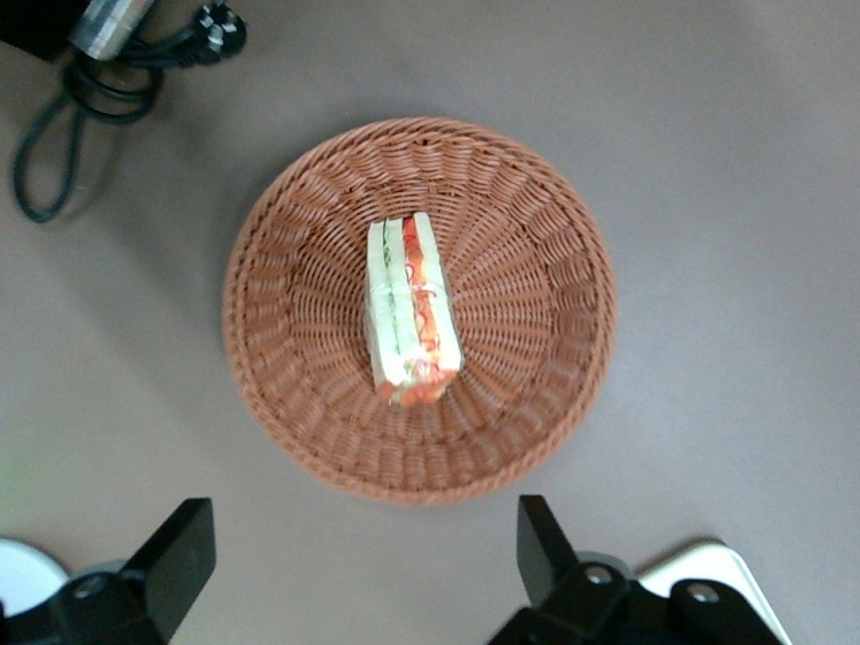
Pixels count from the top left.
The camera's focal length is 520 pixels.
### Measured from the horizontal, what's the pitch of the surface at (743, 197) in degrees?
0 degrees.

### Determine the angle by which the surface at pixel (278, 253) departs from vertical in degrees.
25 degrees.

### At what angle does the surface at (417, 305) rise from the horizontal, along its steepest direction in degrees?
43 degrees.

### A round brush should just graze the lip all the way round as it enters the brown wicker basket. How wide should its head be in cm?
27.4 centimeters.

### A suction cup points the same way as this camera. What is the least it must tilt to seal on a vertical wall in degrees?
80 degrees.

